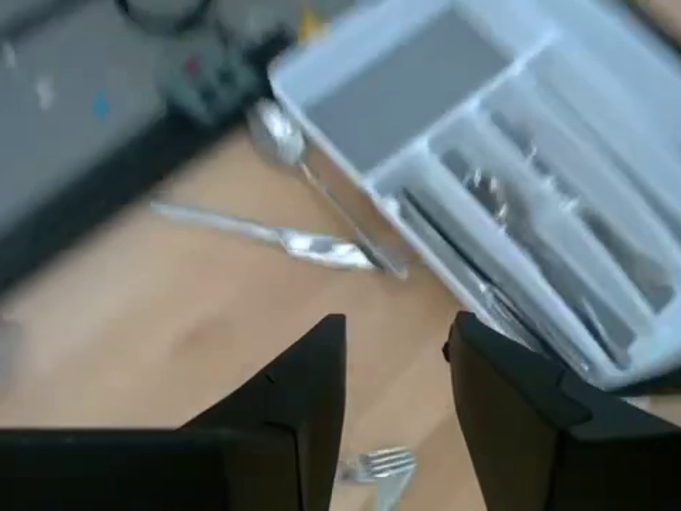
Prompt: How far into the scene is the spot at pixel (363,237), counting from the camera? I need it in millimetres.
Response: About 394 millimetres.

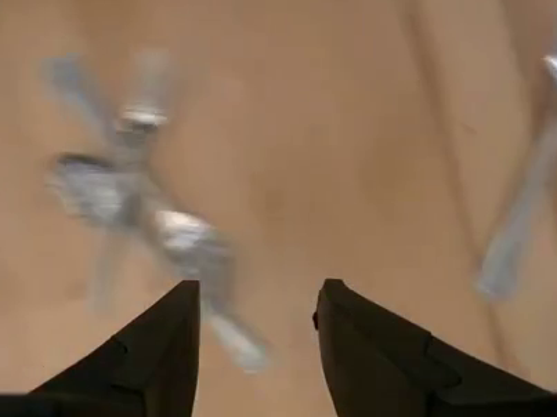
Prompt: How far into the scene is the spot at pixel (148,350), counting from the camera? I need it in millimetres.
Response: About 65 millimetres.

